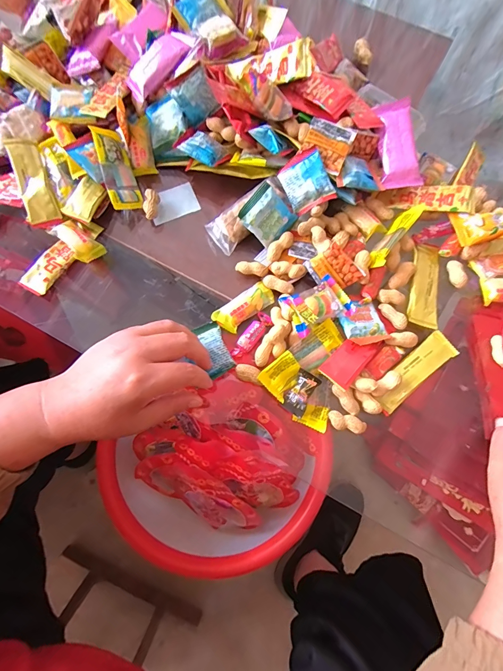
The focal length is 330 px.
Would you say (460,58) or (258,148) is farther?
(460,58)

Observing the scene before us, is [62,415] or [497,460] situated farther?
[497,460]

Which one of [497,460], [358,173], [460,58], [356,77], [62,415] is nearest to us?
[62,415]

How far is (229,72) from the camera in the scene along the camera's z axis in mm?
371

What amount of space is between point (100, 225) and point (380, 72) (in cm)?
67.3

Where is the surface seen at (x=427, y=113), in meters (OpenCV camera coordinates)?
(0.376, -0.475, 0.701)

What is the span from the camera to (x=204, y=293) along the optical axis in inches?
14.69

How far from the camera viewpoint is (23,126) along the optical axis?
38.6cm

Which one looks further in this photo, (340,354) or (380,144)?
(380,144)

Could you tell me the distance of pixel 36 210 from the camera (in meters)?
0.372

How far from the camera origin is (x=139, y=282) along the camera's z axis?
0.377 meters

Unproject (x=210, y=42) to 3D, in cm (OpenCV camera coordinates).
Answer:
(-4.5, -32.4, 36.3)

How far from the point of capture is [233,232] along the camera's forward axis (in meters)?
0.365

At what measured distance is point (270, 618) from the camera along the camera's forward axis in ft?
2.261

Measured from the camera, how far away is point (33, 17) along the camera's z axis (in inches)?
15.18

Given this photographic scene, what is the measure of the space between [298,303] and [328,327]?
0.041 meters

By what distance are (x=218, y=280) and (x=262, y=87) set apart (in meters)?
0.205

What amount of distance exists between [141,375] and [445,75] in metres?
0.791

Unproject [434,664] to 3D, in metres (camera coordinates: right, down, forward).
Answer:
(0.139, 0.250, 0.249)

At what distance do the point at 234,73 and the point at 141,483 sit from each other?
0.649m

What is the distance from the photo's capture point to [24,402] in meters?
0.274

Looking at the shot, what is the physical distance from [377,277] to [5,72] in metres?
0.496

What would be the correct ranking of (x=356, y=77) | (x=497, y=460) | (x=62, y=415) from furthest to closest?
(x=356, y=77) > (x=497, y=460) > (x=62, y=415)
